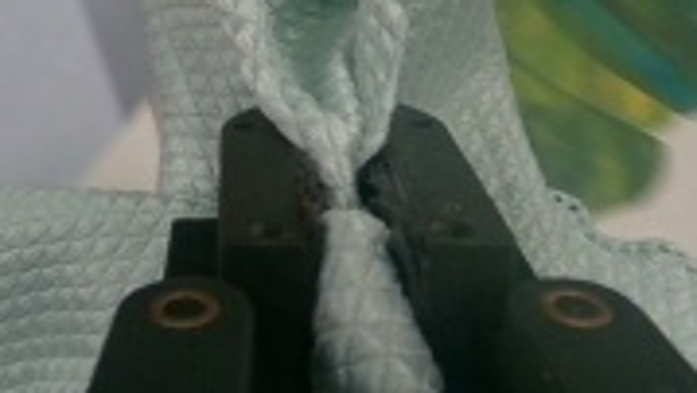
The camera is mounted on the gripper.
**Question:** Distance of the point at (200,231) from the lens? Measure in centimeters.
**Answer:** It's 9 cm away.

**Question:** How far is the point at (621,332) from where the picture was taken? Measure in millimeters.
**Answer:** Roughly 68 mm from the viewpoint.

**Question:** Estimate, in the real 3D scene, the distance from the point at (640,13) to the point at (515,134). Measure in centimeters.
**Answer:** About 3 cm apart.

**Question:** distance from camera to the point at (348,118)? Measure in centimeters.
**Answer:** I'd say 10 cm.

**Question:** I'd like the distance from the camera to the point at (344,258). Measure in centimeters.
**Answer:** Looks like 8 cm.

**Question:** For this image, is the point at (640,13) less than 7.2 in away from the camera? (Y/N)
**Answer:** Y

